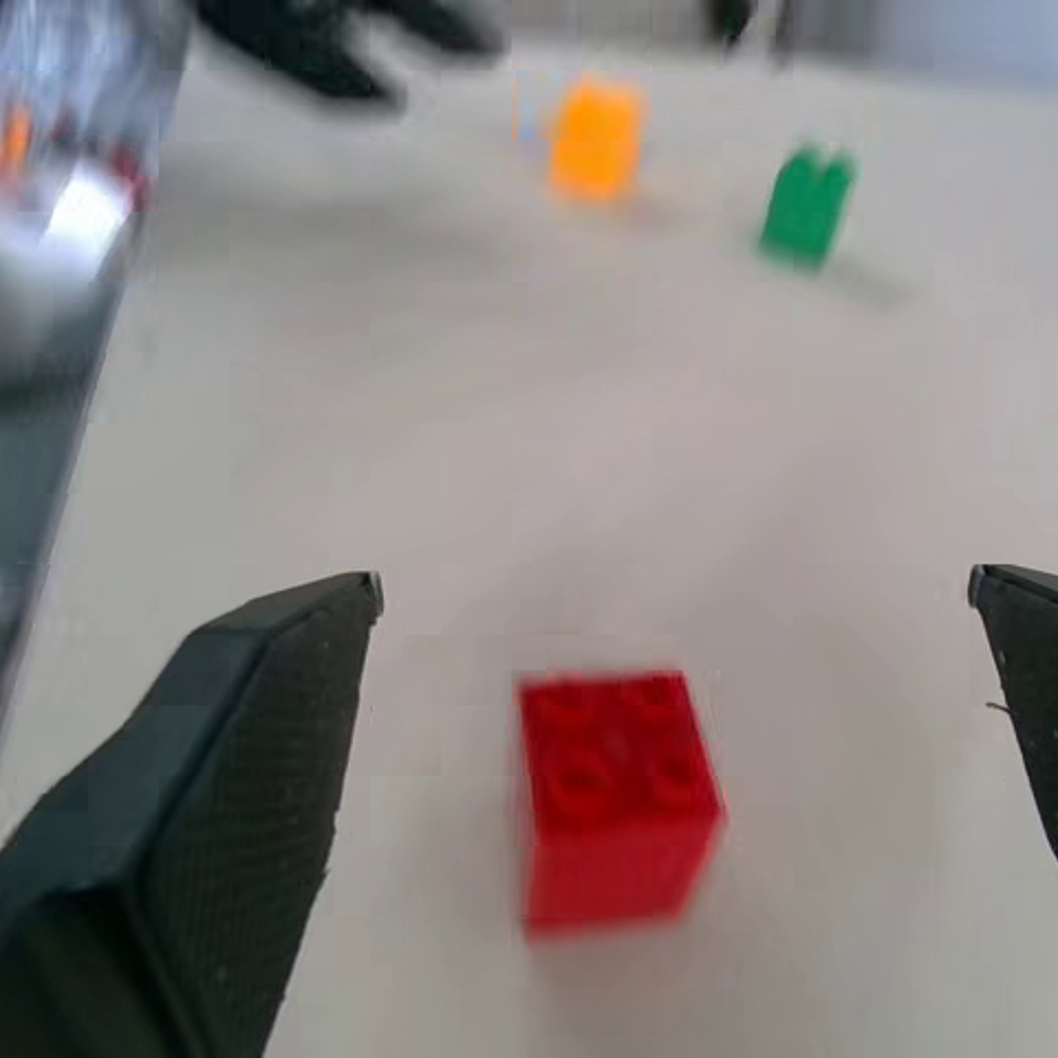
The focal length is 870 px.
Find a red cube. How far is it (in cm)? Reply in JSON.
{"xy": [613, 790], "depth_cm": 14.0}
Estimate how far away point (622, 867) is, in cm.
14.3
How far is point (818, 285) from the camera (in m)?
0.375
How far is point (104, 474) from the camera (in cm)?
22.6
